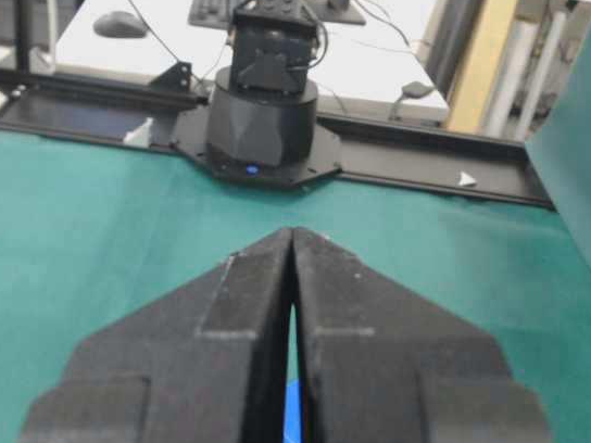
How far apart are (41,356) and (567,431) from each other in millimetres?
340

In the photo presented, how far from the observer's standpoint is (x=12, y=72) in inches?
29.61

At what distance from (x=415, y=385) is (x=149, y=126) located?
0.636 meters

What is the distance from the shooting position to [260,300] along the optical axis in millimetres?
101

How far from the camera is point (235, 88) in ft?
2.058

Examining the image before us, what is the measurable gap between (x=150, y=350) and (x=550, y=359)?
19.65 inches

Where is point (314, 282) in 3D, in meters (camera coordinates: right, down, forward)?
(0.003, 0.009, 0.106)

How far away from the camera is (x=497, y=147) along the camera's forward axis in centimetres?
82.2

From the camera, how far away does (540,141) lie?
72.1 centimetres

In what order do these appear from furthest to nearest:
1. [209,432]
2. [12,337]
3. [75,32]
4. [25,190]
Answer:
[75,32], [25,190], [12,337], [209,432]

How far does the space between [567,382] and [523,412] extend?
47.9cm

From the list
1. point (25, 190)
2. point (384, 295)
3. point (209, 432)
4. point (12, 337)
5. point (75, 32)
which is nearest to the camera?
point (209, 432)

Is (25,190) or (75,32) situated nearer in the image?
(25,190)

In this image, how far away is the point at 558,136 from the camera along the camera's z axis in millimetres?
679

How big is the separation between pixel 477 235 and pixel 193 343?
0.614 meters

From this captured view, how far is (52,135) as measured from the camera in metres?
0.665

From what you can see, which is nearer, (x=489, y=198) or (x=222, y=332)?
(x=222, y=332)

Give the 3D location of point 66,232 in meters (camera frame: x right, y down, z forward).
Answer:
(-0.179, 0.009, 0.554)

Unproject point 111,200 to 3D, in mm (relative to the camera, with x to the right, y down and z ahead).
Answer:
(-157, -18, 604)

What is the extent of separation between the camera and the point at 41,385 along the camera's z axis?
0.408 metres

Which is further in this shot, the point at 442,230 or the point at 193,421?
the point at 442,230

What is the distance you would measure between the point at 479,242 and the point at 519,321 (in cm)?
11.7

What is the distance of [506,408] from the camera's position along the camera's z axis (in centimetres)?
7.8
